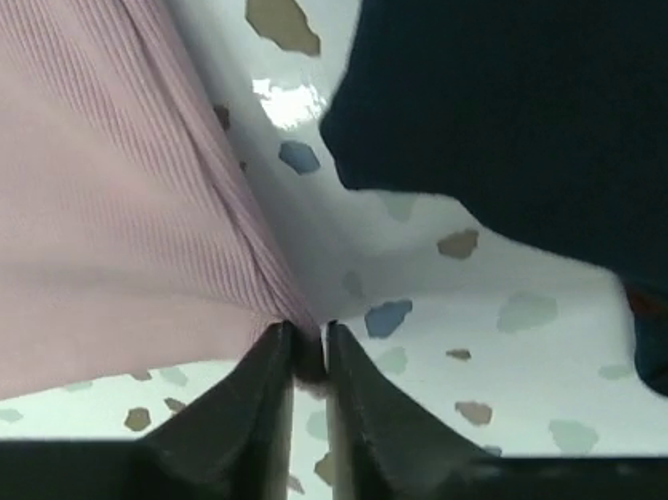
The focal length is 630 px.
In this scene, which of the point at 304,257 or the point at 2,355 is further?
the point at 2,355

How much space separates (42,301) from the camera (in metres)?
0.180

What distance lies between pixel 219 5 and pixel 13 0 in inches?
1.74

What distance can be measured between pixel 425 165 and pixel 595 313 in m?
0.070

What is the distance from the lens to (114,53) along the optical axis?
0.131 m

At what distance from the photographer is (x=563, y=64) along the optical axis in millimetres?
97

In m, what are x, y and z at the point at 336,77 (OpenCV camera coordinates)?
(0.000, -0.036, 0.134)

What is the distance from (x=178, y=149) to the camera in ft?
0.457

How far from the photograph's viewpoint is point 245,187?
14.7 cm

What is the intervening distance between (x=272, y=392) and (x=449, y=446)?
0.035 meters

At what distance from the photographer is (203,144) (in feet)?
0.457

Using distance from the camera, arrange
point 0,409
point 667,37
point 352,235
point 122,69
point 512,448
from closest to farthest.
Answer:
point 667,37 < point 122,69 < point 352,235 < point 512,448 < point 0,409

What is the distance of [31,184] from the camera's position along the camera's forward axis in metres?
0.157

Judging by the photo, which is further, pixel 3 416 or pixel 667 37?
pixel 3 416

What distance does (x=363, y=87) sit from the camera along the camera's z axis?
0.110 m

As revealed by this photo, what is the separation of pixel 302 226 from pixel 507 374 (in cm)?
6.8

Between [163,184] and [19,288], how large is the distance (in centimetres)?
6.8

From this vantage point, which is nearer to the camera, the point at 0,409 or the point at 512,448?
the point at 512,448

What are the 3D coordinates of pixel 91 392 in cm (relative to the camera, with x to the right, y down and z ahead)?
(-8.1, 4.8, 20.6)

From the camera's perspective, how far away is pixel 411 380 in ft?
0.576

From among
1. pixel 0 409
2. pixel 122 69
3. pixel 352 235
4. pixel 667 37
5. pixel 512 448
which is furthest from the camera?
pixel 0 409

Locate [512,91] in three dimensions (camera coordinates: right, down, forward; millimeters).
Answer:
(28, -25, 100)

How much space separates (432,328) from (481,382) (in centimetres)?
2.2
